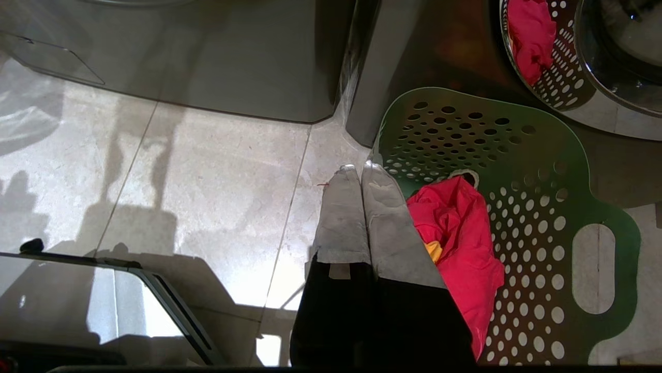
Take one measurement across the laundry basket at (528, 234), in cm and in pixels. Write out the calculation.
Physical size ≈ 33.1 cm
Opposite edges: (453, 91), (590, 353)
Apparent size = √((590 - 453)² + (353 - 91)²) = 296 px
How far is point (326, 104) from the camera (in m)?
0.658
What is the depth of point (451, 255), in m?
0.493
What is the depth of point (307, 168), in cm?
70.5
